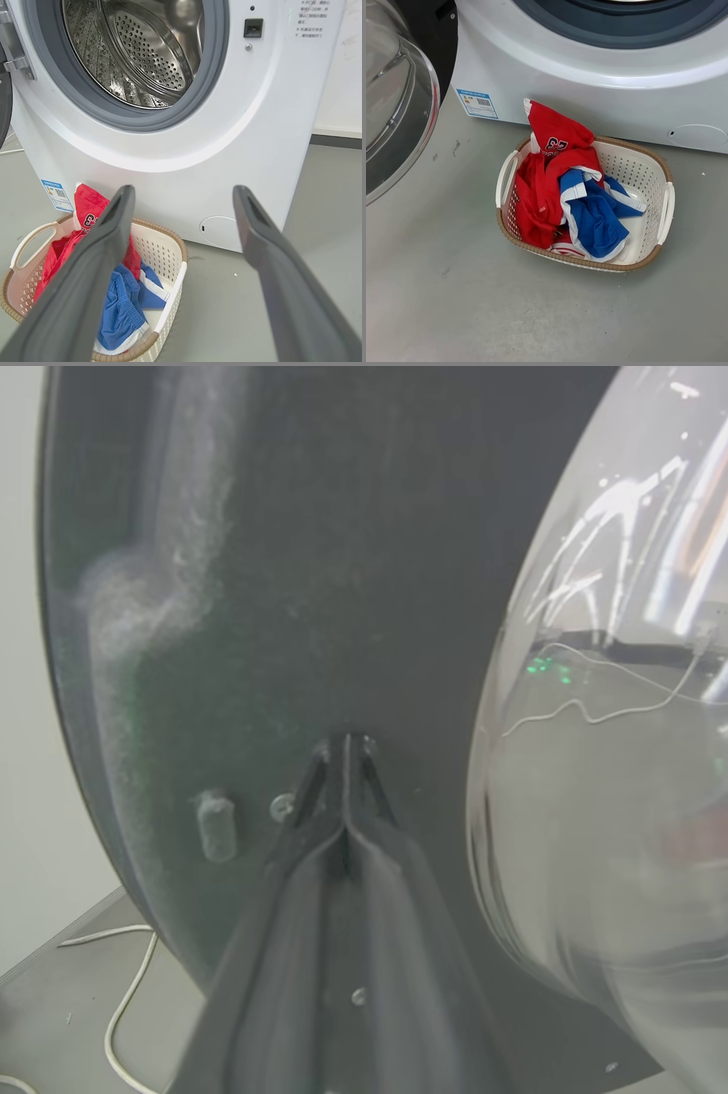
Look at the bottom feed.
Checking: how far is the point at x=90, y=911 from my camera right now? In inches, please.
Approx. 31.1in.

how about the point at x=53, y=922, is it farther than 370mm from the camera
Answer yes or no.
Yes.

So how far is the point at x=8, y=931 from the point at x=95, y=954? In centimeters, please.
Approx. 16.2cm.

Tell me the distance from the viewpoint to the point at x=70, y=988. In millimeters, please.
Approx. 776mm.

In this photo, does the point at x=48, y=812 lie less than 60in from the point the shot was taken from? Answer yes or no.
Yes.

